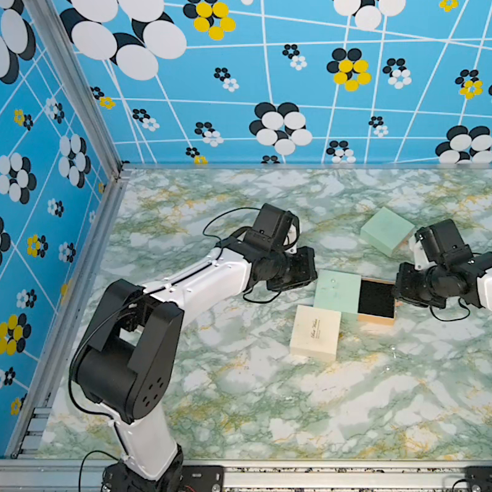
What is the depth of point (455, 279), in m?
0.675
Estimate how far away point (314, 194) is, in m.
1.169
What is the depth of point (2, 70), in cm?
83.4
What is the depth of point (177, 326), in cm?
49.3
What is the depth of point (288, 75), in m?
1.065
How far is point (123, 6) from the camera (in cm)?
92.7
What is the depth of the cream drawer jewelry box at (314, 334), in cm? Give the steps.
Real size ≈ 9.3 cm
Edges: (291, 331), (337, 336)
Size in pixels = √((337 - 291)² + (336 - 331)²) = 46 px
Focal length ≈ 450 px
Depth = focal length × real size / size in pixels = 450 × 9.3 / 46 = 91.0 cm
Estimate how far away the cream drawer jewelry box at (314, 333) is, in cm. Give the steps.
Real size ≈ 10.2 cm
Edges: (312, 359), (316, 307)
Size in pixels = √((316 - 312)² + (359 - 307)²) = 52 px
Depth = focal length × real size / size in pixels = 450 × 10.2 / 52 = 88.3 cm
